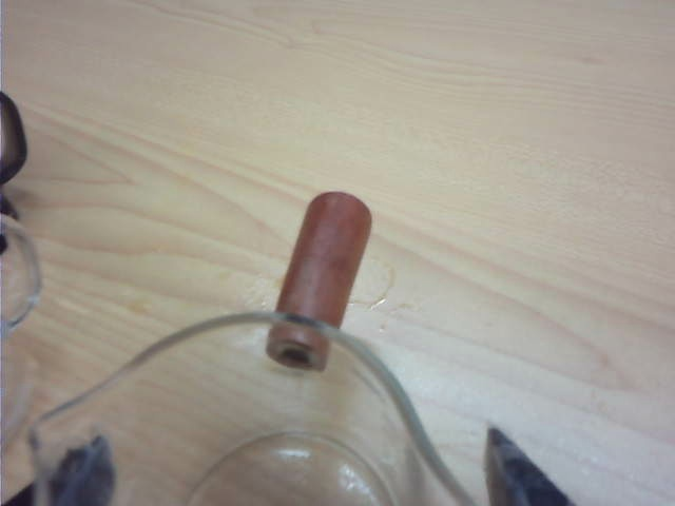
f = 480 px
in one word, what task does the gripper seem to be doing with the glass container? holding
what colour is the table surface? light tan wood
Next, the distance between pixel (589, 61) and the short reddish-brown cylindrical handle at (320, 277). 22.6 cm
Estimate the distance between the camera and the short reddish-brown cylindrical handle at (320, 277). 11.1 cm
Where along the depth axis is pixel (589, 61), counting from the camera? 25.6 cm
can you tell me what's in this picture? a clear glass container is in front of the gripper, with a small reddish-brown cylinder lying on a light wood surface and part of another glass item and something dark at the left edge.
